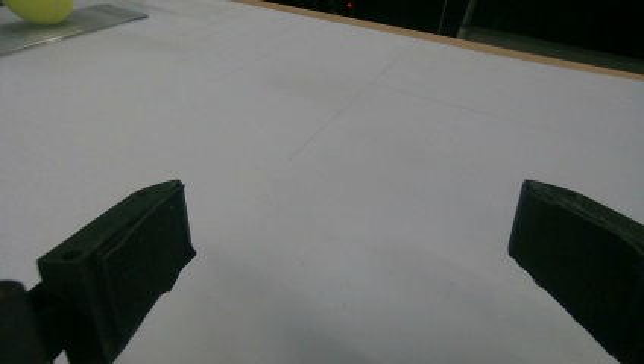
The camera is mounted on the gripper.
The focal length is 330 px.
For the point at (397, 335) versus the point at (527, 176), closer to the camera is the point at (397, 335).
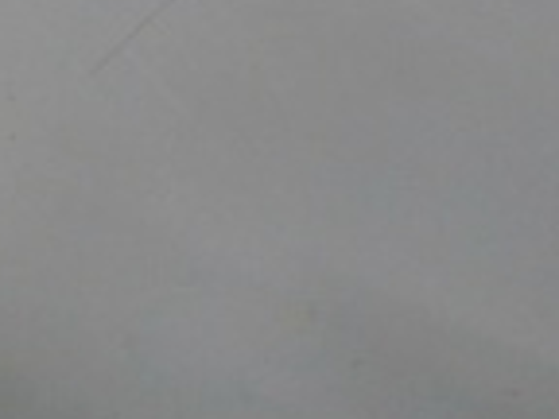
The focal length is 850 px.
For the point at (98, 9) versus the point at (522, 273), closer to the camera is the point at (522, 273).
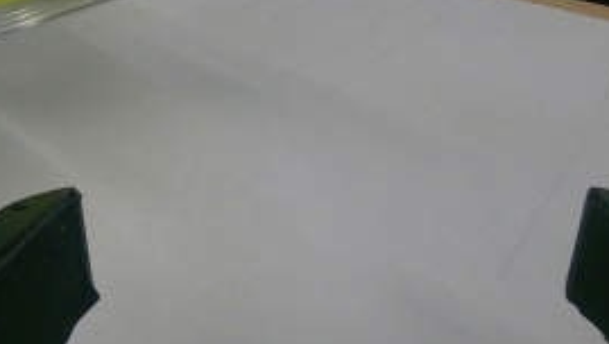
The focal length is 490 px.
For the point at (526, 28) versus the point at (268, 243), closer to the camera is the point at (268, 243).
